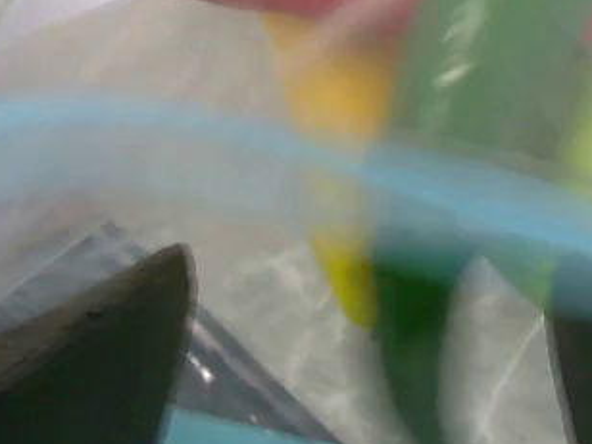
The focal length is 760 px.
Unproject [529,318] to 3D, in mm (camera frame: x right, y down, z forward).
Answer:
(90, 37, 284)

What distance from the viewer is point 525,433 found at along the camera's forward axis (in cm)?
29.5

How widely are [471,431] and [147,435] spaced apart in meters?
0.21

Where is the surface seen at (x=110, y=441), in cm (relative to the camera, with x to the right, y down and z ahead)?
(-2.7, 3.2, 11.6)

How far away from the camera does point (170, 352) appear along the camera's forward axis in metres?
0.14

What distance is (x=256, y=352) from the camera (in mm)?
368

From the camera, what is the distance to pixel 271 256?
1.148 feet

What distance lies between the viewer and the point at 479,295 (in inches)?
11.61

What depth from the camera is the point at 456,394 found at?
0.31m

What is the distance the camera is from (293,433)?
36.5cm

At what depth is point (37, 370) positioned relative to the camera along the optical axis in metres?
0.09

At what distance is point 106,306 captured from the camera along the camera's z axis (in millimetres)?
115

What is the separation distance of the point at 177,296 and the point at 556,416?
7.67 inches

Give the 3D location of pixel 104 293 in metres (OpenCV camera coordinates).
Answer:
(-0.029, 0.011, 0.122)
